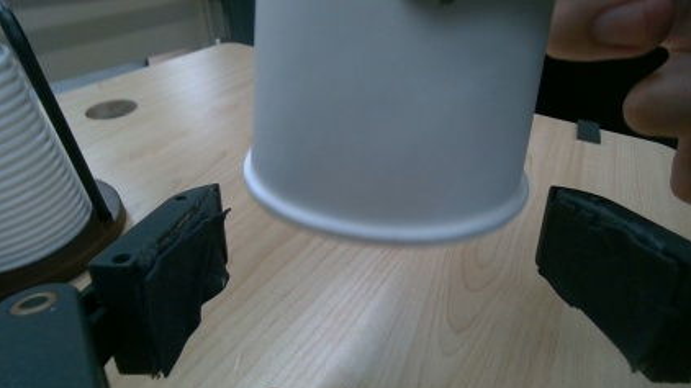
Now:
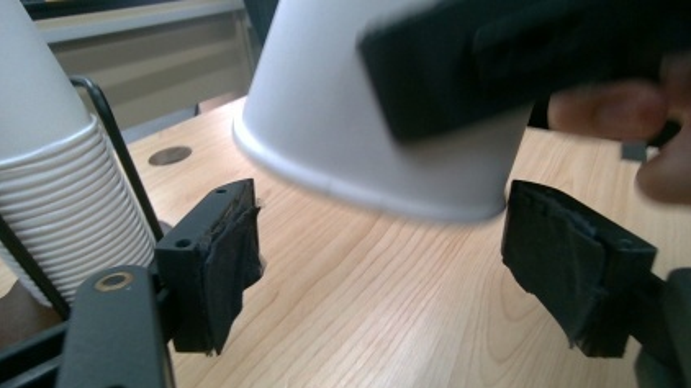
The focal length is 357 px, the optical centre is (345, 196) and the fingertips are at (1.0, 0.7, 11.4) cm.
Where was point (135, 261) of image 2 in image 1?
[63, 223]
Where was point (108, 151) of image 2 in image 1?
[32, 102]
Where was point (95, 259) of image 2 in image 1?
[12, 220]
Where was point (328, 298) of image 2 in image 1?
[286, 267]
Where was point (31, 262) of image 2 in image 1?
out of view
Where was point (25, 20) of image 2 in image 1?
out of view
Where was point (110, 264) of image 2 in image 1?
[32, 226]
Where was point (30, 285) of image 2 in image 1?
out of view
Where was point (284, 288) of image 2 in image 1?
[238, 256]
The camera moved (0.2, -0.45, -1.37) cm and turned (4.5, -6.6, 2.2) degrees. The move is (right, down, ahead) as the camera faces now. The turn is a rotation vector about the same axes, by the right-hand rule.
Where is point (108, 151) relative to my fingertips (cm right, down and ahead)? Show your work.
In image 1: (32, 102)
Lens distortion: small
With the camera's turn undone = (32, 102) rotated by (-4.5, 6.6, -2.2) degrees = (100, 148)
Parallax in x = 100 - 108 = -8 px, too small to triangulate
Depth: about 21.1 cm
Right of the camera = (x - centre x) * depth / focal length = (108 - 345) * 21.1 / 357 = -14.0 cm
Down from the camera = (y - centre y) * depth / focal length = (151 - 196) * 21.1 / 357 = -2.7 cm
From the fingertips = (right, down, depth) - fingertips = (-14.0, -2.7, 21.1) - (1.0, 0.7, 11.4) = (-15.0, -3.4, 9.7) cm
Between the fingers? no
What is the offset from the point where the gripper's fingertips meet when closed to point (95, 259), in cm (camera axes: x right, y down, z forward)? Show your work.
In image 1: (12, 220)
Lens distortion: small
With the camera's turn undone = (12, 220) rotated by (-4.5, 6.6, -2.2) degrees = (81, 256)
Parallax in x = 81 - 95 = -14 px
Pixels from centre = 81 - 345 = -264 px
Depth = (focal length * move right - pixels from centre * move ahead) / parallax = (357 * 0.2 - (-264) * (-1.37)) / (-14) = (71.4 - 361.68) / (-14) = -290.28 / (-14) = 20.7 cm
Right of the camera = (x - centre x) * depth / focal length = (95 - 345) * 20.7 / 357 = -14.5 cm
Down from the camera = (y - centre y) * depth / focal length = (259 - 196) * 20.7 / 357 = 3.7 cm
From the fingertips = (right, down, depth) - fingertips = (-14.5, 3.7, 20.7) - (1.0, 0.7, 11.4) = (-15.5, 3.0, 9.3) cm
Between the fingers? no
